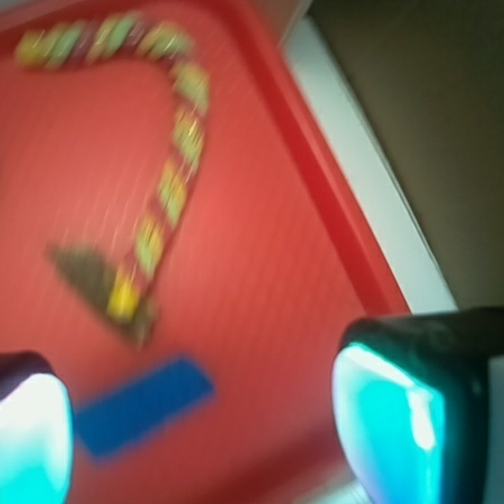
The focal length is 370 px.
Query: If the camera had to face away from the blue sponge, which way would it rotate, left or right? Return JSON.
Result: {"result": "right"}
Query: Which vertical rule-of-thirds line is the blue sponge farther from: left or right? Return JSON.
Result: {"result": "right"}
